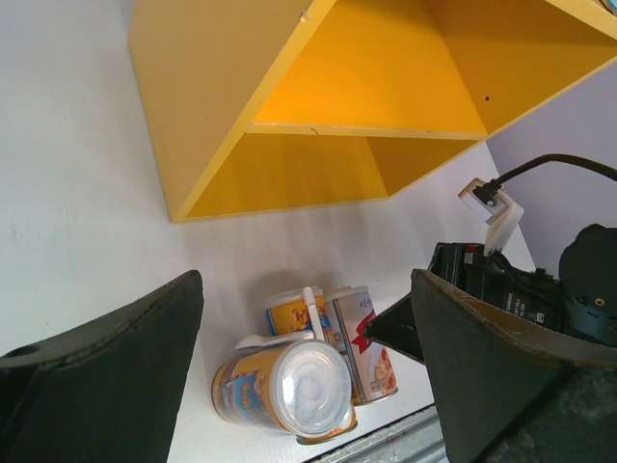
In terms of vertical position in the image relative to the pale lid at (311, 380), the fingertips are further up.
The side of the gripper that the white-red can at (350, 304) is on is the right.
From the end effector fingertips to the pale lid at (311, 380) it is 15.1 cm.
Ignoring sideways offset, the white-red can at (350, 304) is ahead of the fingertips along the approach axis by 12.3 cm.
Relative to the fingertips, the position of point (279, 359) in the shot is lower.
